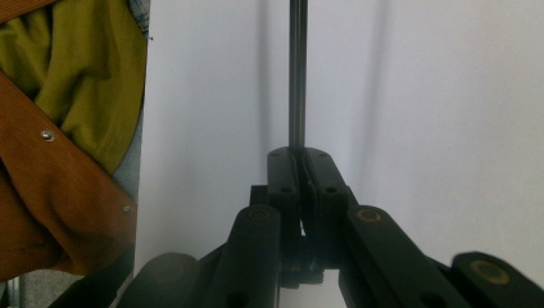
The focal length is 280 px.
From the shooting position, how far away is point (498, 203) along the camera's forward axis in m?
0.15

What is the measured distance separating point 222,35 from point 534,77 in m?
0.17

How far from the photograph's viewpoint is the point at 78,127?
0.716ft

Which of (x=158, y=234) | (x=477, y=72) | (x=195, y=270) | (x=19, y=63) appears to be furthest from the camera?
(x=19, y=63)

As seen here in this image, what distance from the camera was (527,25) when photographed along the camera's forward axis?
14.6cm

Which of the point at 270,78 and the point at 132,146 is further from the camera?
the point at 132,146

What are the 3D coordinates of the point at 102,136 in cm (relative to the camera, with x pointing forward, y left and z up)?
(22.8, 13.9, 1.4)

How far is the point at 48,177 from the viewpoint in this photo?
0.23 meters

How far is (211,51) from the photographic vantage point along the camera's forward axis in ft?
0.54

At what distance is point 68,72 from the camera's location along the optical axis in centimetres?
20.7

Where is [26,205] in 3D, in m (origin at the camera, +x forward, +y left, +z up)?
(0.241, 0.214, -0.046)

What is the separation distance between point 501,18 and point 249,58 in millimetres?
136

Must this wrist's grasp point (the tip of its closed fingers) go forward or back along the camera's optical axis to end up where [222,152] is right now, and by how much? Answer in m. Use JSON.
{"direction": "forward", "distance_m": 0.056}

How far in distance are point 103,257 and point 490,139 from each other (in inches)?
15.50

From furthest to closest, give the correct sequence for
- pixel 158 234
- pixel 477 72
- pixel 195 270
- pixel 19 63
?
pixel 19 63, pixel 158 234, pixel 477 72, pixel 195 270

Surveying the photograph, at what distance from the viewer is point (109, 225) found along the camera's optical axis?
26.3 cm

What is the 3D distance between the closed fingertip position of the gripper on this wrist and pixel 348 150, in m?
0.06

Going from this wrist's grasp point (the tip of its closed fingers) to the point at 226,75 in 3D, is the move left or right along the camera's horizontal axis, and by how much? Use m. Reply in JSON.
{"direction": "left", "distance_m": 0.035}

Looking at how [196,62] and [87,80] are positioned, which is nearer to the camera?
[196,62]

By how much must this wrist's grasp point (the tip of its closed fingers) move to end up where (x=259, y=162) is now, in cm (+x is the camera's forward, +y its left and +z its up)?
(5.5, 1.6, 0.1)

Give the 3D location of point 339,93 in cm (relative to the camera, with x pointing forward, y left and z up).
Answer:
(15.9, -3.9, 3.4)

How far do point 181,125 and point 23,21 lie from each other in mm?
150

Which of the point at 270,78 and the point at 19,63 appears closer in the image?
the point at 270,78

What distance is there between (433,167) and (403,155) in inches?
0.69

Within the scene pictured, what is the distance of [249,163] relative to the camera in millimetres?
168

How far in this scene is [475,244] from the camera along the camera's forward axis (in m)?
0.16

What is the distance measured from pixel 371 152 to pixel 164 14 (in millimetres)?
146
